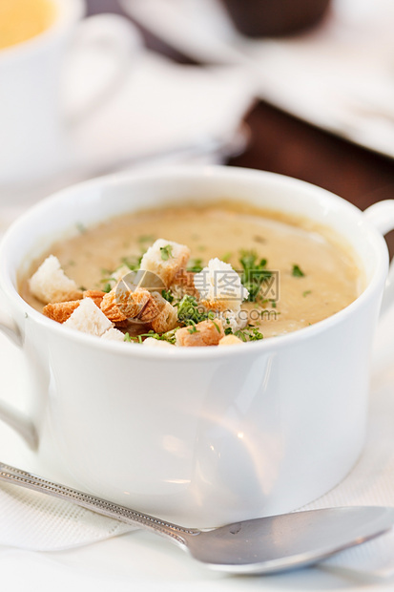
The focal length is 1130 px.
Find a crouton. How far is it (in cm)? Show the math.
Position in the image: (220, 286)
Opposite edges: (204, 267), (238, 309)
Size in the image = √((238 - 204)² + (309 - 267)²) = 54 px
True size ≈ 1.5 cm
Depth = focal length × true size / size in the image = 1130 × 1.5 / 54 = 31.4 cm
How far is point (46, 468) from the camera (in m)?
0.301
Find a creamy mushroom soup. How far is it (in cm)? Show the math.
Position in the image: (208, 256)
Opposite edges: (31, 270), (360, 273)
Size in the image = √((360 - 31)² + (273 - 270)²) = 329 px
True size ≈ 9.8 cm
Depth = focal length × true size / size in the image = 1130 × 9.8 / 329 = 33.7 cm
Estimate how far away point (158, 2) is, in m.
0.589
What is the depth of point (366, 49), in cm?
54.1
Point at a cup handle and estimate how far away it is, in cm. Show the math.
Position in the image: (93, 44)
Opposite edges: (69, 123), (120, 16)
Size in the image = √((120 - 69)² + (123 - 16)²) = 119 px
True size ≈ 4.9 cm
Depth = focal length × true size / size in the image = 1130 × 4.9 / 119 = 46.5 cm
